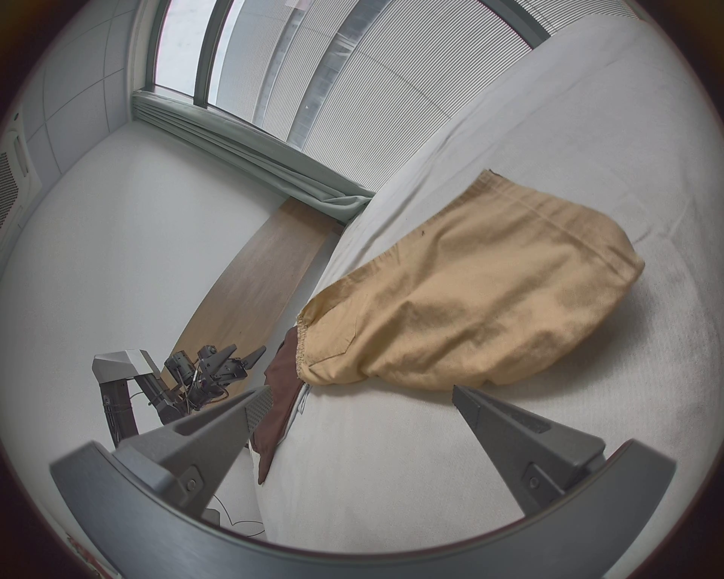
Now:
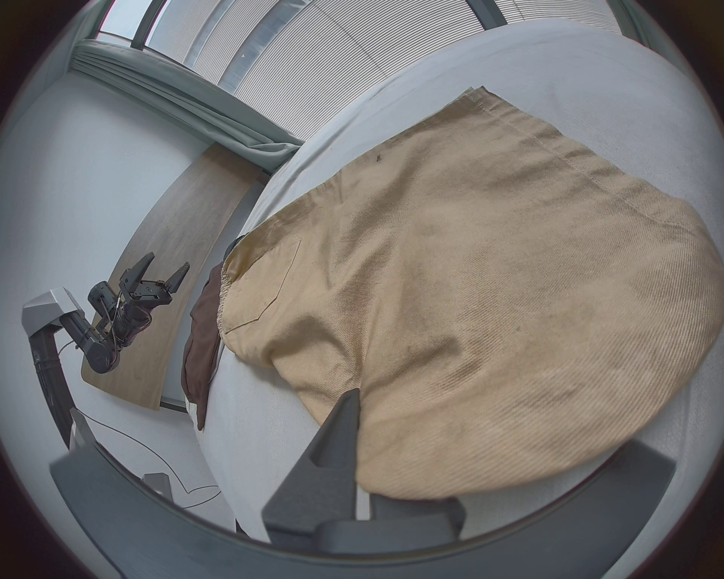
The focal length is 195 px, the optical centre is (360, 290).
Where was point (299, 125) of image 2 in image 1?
[367, 175]
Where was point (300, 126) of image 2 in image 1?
[368, 176]
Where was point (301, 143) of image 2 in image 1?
[371, 195]
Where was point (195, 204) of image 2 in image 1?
[274, 256]
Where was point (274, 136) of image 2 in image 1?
[345, 189]
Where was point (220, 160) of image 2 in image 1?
[296, 214]
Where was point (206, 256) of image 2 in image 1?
[284, 306]
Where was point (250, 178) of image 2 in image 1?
[326, 230]
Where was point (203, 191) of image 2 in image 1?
[281, 244]
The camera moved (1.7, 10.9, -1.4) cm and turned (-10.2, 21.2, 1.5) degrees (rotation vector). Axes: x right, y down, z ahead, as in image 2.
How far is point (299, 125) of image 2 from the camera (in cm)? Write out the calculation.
Same point in image 1: (367, 175)
Lens distortion: too large to triangulate
Depth by eye ≈ 91.8 cm
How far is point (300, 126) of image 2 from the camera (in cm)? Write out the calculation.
Same point in image 1: (368, 176)
Lens distortion: too large to triangulate
Depth by eye ≈ 92.1 cm
